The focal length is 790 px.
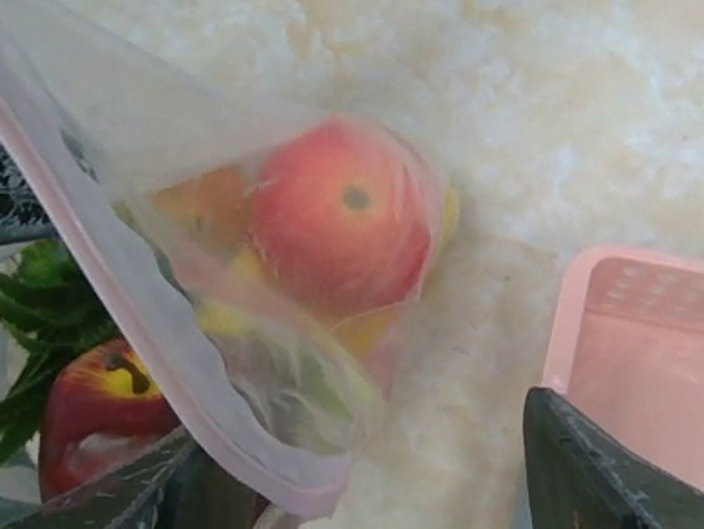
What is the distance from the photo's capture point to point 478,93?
430mm

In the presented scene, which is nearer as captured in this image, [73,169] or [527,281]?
[73,169]

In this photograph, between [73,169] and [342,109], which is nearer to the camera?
[73,169]

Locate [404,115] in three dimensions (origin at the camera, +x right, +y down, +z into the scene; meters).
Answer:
(0.030, -0.081, 0.431)

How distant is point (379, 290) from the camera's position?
293 millimetres

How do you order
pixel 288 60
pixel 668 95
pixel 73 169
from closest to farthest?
pixel 73 169 → pixel 668 95 → pixel 288 60

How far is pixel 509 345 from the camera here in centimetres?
38.8

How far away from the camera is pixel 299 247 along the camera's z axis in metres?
0.278

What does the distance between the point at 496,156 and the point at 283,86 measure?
12.6 centimetres

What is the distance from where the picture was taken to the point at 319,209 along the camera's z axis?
0.279 m

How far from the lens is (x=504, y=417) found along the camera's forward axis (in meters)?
0.378

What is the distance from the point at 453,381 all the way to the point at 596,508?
29.6 cm

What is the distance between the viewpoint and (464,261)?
1.324 ft

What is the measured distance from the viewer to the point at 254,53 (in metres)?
0.454

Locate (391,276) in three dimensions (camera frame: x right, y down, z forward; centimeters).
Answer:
(1.5, 0.5, 29.2)

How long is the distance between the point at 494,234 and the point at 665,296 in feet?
0.316

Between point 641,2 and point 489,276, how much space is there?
0.182 meters
